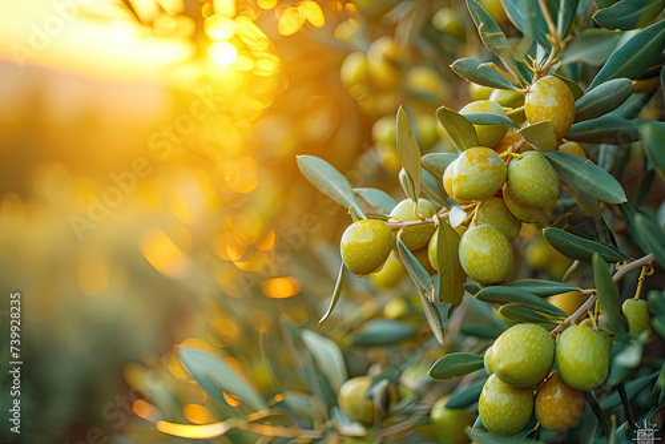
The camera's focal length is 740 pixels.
[request] From where this photo was taken, how far away is the olive stem at <596, 295>?
[reply] 10.8 inches
[request] Kindly provide the distance between the olive stem at <596, 295> and the narrow green leaf at <408, 153>.
[reply] 3.4 inches
[request] What depth does the camera see the narrow green leaf at <408, 153> at?
[reply] 10.8 inches
